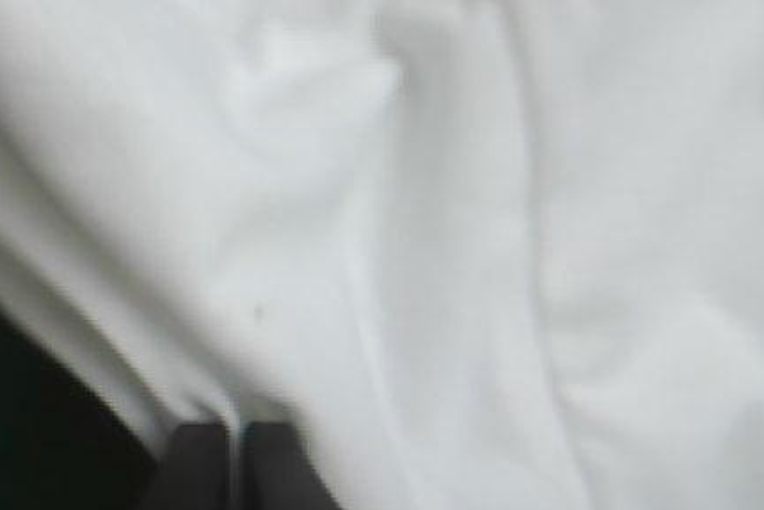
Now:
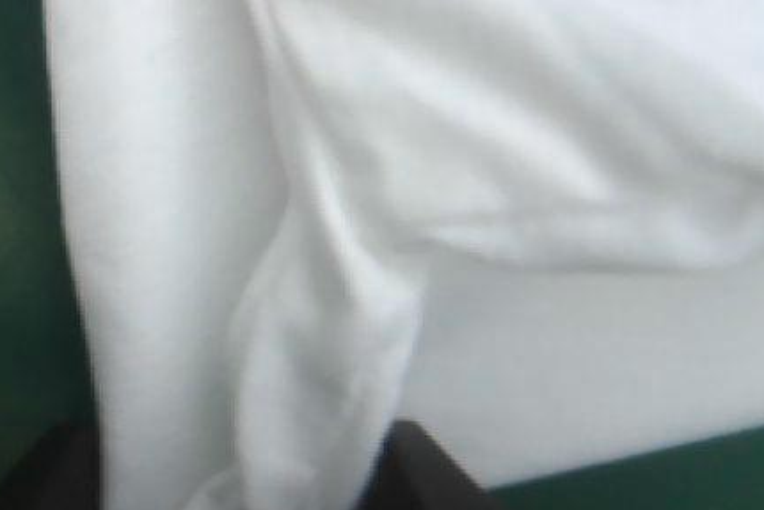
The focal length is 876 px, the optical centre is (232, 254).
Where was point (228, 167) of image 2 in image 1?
out of view
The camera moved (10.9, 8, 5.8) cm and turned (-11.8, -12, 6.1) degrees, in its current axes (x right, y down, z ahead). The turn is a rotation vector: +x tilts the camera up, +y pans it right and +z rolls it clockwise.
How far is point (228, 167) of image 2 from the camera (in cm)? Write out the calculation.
Match in image 1: out of view, so can't triangulate
Estimated depth ≈ 11.3 cm
